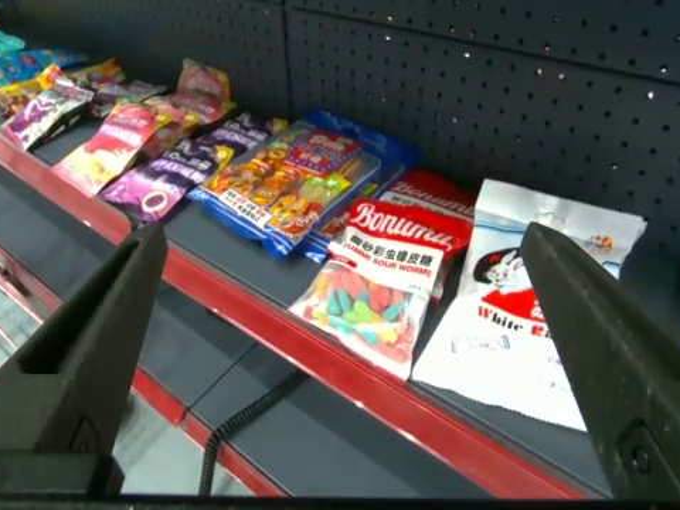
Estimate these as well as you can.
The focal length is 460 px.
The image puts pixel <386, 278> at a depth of 44.8 cm.
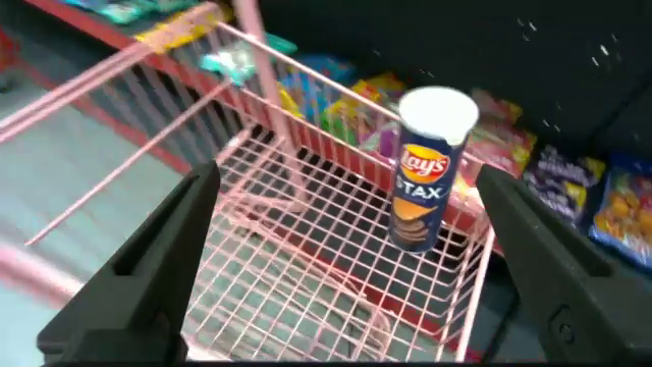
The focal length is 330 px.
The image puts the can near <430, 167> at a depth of 32.0 cm.
